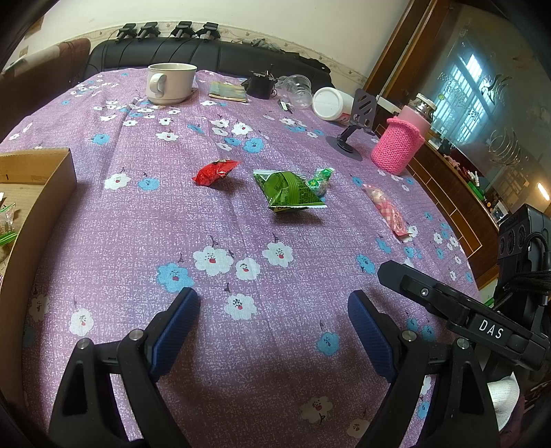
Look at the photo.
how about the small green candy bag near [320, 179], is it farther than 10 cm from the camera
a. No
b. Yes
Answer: b
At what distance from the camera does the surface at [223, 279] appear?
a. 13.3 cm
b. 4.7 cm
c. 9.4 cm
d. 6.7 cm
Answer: a
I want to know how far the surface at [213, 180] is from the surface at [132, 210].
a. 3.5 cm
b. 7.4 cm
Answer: b
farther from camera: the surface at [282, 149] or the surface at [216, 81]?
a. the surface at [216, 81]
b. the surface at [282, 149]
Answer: a
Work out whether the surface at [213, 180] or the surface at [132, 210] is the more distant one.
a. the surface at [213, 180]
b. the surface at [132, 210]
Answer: a
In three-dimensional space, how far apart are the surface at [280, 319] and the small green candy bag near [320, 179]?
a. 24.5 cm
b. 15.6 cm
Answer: b
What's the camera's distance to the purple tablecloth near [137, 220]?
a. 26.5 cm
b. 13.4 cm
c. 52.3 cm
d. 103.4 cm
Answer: b
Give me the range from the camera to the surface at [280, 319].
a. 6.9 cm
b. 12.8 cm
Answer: b
